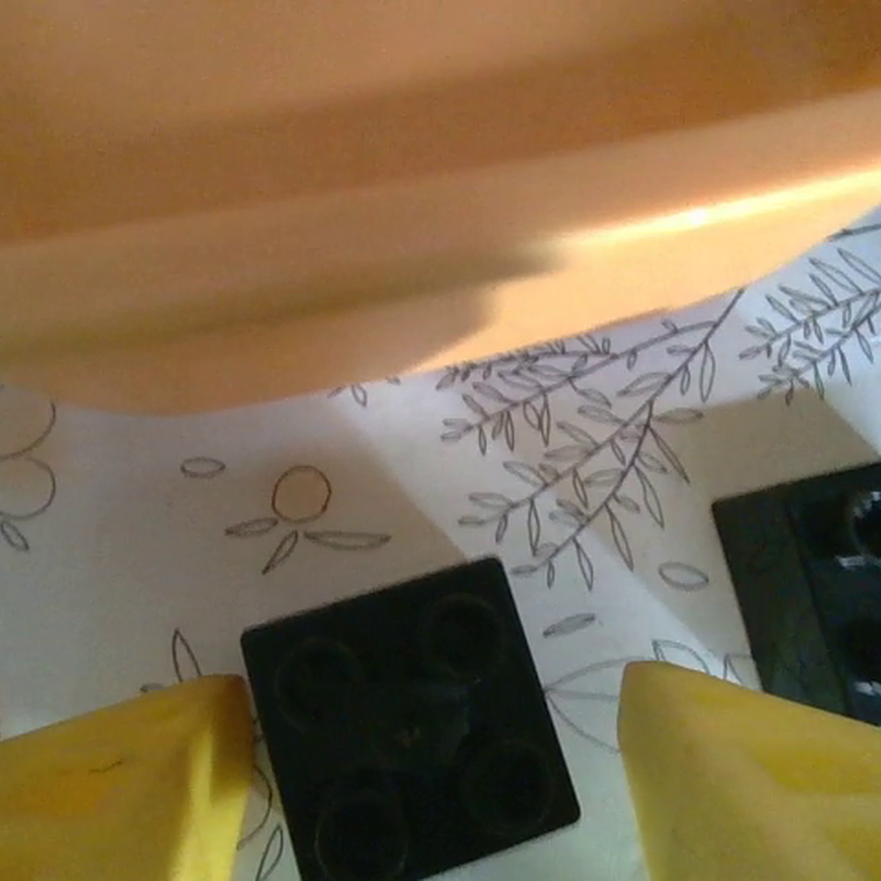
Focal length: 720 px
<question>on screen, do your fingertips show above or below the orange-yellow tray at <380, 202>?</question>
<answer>below</answer>
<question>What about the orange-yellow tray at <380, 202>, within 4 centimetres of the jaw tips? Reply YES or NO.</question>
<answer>NO</answer>
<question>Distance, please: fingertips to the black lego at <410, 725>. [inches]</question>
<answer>0.6</answer>
